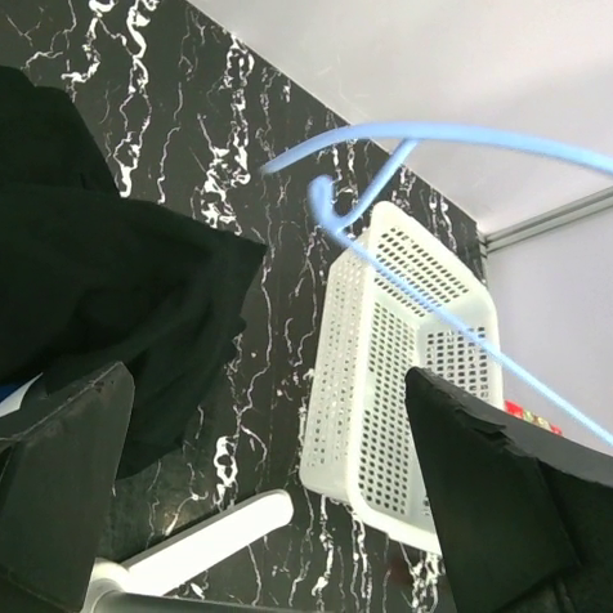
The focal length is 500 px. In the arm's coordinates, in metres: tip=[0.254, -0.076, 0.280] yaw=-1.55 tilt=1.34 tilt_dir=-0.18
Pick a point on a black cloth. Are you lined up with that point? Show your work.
Black cloth: at (10, 268)
Going straight down, the gripper lands at: (9, 451)
Offset right in the picture ≈ -0.042 m
Offset up in the picture ≈ 0.090 m
Picture right, in the arm's axes = (cos(yaw), sin(yaw)) = (cos(-1.55), sin(-1.55)) = (0.021, -1.000)
Picture up, in the arm's axes = (-sin(yaw), cos(yaw)) = (1.000, 0.021)
Move = offset right × picture right + offset up × picture up = -0.042 × (0.021, -1.000) + 0.090 × (1.000, 0.021) = (0.089, 0.044) m
New position = tip + move = (0.254, -0.076) + (0.089, 0.044) = (0.343, -0.032) m
Length of the move = √(0.089² + 0.044²) = 0.099 m
Lined up (within 0.02 m)? 0.099 ≥ 0.02, so no
